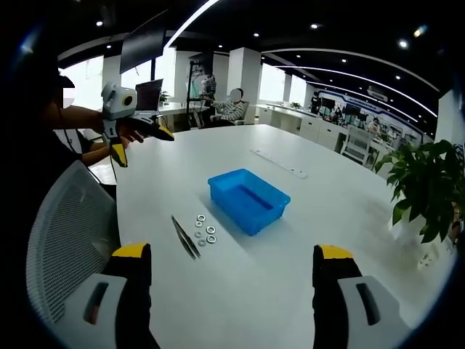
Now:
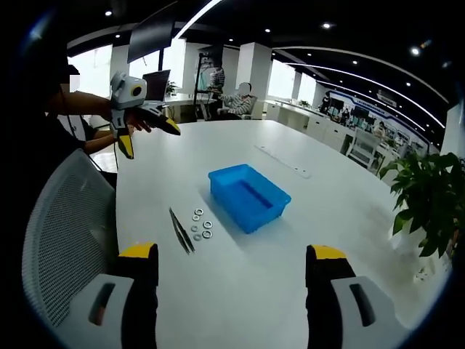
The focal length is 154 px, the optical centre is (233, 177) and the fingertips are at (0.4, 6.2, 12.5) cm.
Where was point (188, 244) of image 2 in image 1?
[193, 250]
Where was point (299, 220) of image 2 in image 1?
[299, 220]
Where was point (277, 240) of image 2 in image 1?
[280, 240]
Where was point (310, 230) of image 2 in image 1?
[311, 228]
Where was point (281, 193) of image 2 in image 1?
[280, 194]
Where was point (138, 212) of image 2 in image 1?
[140, 222]
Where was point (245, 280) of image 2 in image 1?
[252, 281]
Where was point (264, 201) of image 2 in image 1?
[265, 204]
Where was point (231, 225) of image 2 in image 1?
[234, 228]
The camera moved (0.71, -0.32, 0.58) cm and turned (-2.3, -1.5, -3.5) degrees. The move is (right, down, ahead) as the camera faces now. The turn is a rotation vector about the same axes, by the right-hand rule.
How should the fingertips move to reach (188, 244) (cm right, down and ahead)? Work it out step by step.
In image 1: (193, 250)
Lens distortion: small
Without the rotation = (193, 250) rotated by (2.3, 1.5, 3.5) degrees = (194, 240)
Disparity in x = 194 - 188 = 6 px, too small to triangulate
Depth ≈ 25.0 cm
Right of the camera ≈ -8.2 cm
Down from the camera ≈ 12.2 cm
Offset = (right, down, depth) - fingertips = (-8.2, 12.2, 25.0) - (0.4, 6.2, 12.5) = (-8.6, 6.0, 12.5) cm
Between the fingers? no
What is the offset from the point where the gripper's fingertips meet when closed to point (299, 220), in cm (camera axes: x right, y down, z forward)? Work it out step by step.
In image 1: (299, 220)
Lens distortion: small
Without the rotation = (299, 220) rotated by (2.3, 1.5, 3.5) degrees = (300, 218)
Disparity in y = 218 - 220 = -2 px, too small to triangulate
Depth ≈ 33.1 cm
Right of the camera ≈ 15.6 cm
Down from the camera ≈ 10.3 cm
Offset = (right, down, depth) - fingertips = (15.6, 10.3, 33.1) - (0.4, 6.2, 12.5) = (15.2, 4.1, 20.6) cm
Between the fingers? no
